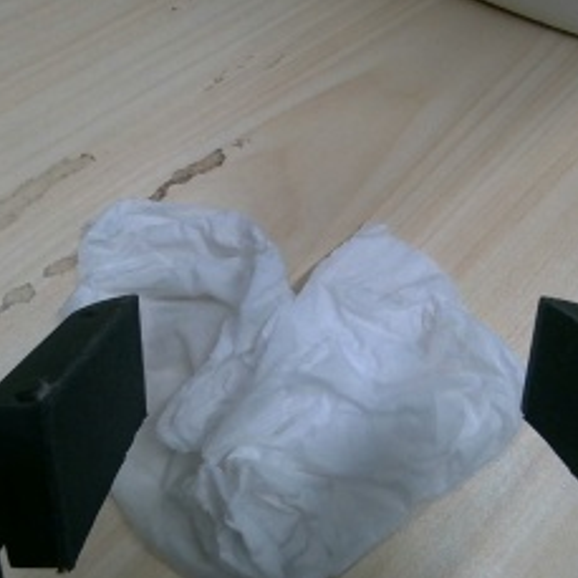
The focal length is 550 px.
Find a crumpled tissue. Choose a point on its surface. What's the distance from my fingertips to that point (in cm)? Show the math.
Where the fingertips would meet: at (334, 329), depth ≈ 11.4 cm
Crumpled tissue: at (309, 407), depth ≈ 12.5 cm
Forward = object depth - fingertip depth = 12.5 - 11.4 = 1.1 cm
Right of the fingertips ≈ -0.5 cm
Down from the fingertips ≈ 1.9 cm
Total distance = sqrt(forward^2 + right^2 + down^2) = sqrt(1.1^2 + (-0.5)^2 + 1.9^2) = 2.3 cm
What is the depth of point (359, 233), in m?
0.155
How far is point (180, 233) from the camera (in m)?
0.149
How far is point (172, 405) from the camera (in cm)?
12.8
